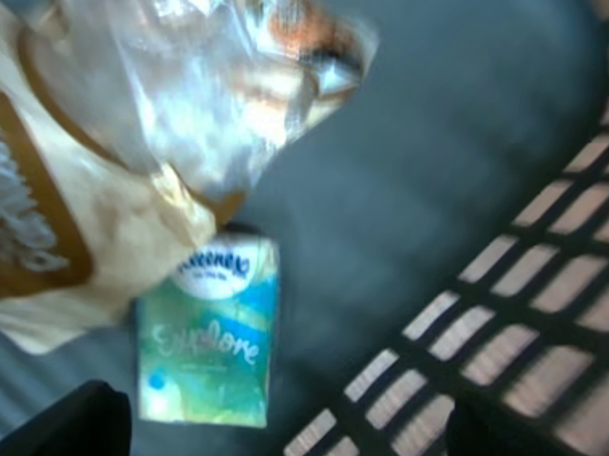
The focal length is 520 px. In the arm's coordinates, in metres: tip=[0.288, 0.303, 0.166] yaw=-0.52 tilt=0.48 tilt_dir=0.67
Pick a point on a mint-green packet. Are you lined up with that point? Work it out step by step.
Mint-green packet: pixel (206, 315)
Where the gripper would land: (227, 306)
Gap right in the image ≈ -0.008 m
Gap up in the image ≈ -0.004 m
Image right, in the arm's axes = (cos(yaw), sin(yaw)) = (cos(-0.52), sin(-0.52)) = (0.868, -0.497)
Image up, in the arm's axes = (-sin(yaw), cos(yaw)) = (0.497, 0.868)
Move = gap right × image right + gap up × image up = -0.008 × (0.868, -0.497) + (-0.004) × (0.497, 0.868) = (-0.009, 0.001) m
Target = tip + move = (0.288, 0.303) + (-0.009, 0.001) = (0.279, 0.304) m
Distance to move = √((-0.009)² + 0.001²) = 0.009 m
Lined up (within 0.02 m)? 0.009 < 0.02, so yes
